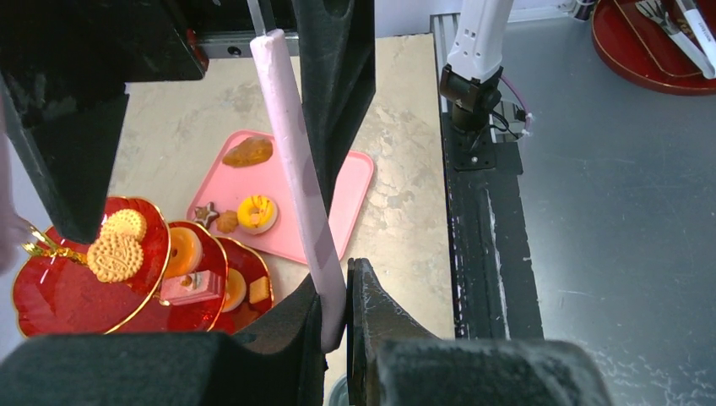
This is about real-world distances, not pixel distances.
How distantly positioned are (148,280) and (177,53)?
0.946 feet

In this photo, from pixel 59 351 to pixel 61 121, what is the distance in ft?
0.445

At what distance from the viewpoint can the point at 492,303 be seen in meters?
0.523

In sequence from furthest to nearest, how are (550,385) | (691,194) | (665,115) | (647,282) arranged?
(665,115) > (691,194) > (647,282) > (550,385)

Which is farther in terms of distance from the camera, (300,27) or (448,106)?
(448,106)

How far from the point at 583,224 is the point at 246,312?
0.534 m

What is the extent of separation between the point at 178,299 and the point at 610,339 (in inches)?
22.10

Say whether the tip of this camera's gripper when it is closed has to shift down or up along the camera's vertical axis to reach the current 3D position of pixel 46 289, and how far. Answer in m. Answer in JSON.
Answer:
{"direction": "down", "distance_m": 0.058}

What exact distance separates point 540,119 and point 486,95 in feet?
0.563

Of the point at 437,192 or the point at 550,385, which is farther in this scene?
the point at 437,192

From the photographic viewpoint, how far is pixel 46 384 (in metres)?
0.030

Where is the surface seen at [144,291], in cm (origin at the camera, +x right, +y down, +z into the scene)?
(-21.5, 8.3, 35.3)

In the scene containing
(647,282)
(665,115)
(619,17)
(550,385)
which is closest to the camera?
(550,385)

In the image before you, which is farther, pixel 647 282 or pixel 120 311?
pixel 647 282

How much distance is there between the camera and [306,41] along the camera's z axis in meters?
0.107

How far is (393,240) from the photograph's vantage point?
0.590 m

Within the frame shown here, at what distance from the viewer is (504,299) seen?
52.2cm

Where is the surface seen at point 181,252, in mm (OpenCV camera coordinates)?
(-236, 60, 469)

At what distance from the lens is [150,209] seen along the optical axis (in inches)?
15.45

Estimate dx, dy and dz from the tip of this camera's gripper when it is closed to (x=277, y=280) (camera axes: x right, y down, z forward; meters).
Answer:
(-0.131, 0.094, 0.438)

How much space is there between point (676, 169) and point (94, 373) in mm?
751

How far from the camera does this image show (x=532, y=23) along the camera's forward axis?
74.4 centimetres

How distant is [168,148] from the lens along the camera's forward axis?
74.0cm

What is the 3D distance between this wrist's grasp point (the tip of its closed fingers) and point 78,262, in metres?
0.332

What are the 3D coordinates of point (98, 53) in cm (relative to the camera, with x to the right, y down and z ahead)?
(-11.1, -6.4, 15.1)

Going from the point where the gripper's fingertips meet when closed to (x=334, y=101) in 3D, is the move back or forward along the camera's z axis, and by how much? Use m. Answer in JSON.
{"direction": "back", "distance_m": 0.028}

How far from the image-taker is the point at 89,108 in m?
0.144
